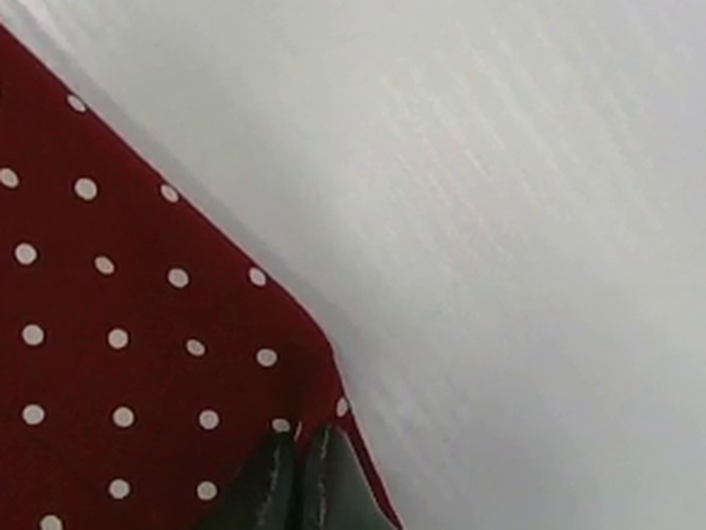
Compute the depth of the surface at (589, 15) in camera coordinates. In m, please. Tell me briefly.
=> Depth: 0.160 m.
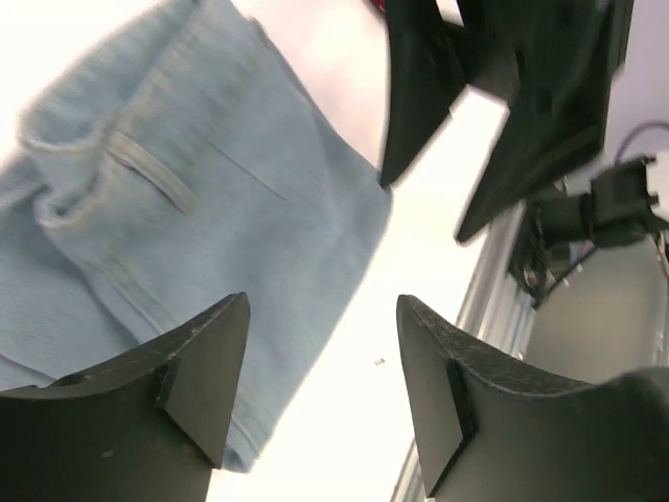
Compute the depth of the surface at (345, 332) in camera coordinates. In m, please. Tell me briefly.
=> Depth: 0.321 m.
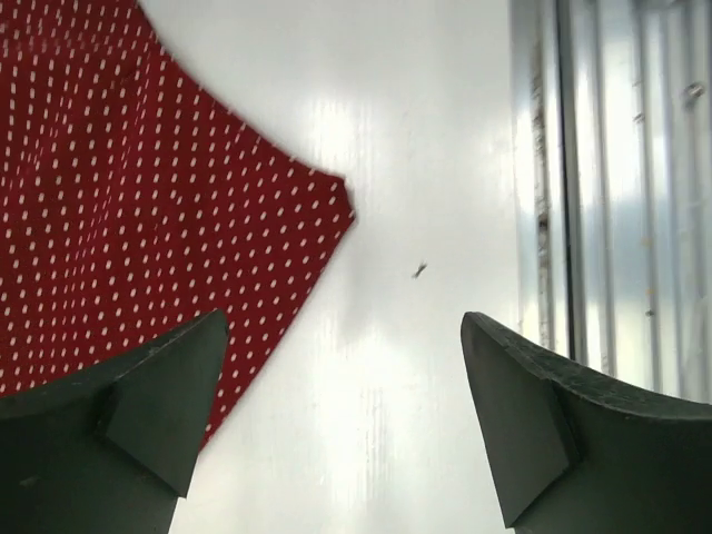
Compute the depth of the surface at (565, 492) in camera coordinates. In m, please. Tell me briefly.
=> Depth: 0.076 m.
